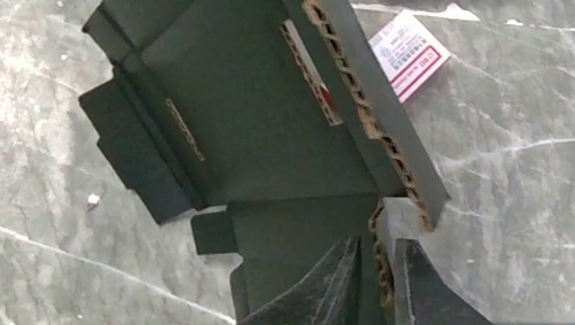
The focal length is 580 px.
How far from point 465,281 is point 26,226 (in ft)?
0.74

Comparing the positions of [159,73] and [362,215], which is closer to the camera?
[362,215]

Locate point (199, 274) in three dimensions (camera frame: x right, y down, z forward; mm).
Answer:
(-43, 57, 306)

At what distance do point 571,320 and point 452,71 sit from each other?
0.532 ft

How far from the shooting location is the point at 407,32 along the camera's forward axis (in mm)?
324

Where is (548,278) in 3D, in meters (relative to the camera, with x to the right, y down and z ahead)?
(0.151, 0.068, 0.316)

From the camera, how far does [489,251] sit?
317 mm

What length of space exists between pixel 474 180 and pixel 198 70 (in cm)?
18.3

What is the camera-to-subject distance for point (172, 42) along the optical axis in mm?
217

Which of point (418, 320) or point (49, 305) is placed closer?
point (418, 320)

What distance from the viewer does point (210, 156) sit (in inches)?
9.82

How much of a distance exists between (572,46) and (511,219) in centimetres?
12.2

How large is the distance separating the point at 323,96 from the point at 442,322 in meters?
0.08

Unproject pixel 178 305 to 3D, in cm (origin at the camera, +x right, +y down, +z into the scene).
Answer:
(-5.3, 7.1, 30.2)

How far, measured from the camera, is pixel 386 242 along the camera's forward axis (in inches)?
5.84

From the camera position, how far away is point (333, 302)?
3.94 inches

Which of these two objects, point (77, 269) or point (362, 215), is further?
point (77, 269)

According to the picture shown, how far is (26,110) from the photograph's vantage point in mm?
317

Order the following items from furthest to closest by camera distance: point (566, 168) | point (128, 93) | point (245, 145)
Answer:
point (566, 168)
point (128, 93)
point (245, 145)

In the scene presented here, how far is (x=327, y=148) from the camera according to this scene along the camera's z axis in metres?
0.17

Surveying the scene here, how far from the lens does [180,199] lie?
0.970ft

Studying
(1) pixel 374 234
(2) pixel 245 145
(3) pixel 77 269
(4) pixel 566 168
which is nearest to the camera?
(1) pixel 374 234

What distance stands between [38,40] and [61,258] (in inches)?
4.37
